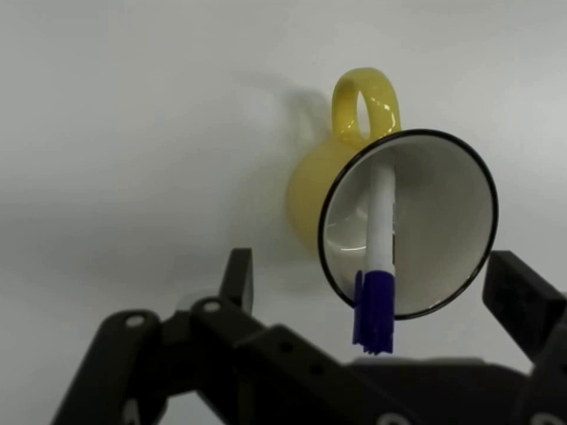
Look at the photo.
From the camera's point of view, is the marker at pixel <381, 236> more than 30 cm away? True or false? false
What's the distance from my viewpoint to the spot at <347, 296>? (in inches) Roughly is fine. Close to 8 in.
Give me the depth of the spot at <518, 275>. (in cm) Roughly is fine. Roughly 14 cm from the viewpoint.
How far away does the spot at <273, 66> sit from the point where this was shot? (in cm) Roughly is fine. Approximately 26 cm.
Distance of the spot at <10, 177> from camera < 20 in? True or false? true
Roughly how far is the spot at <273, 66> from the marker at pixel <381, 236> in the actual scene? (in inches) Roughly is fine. 5 in or so.
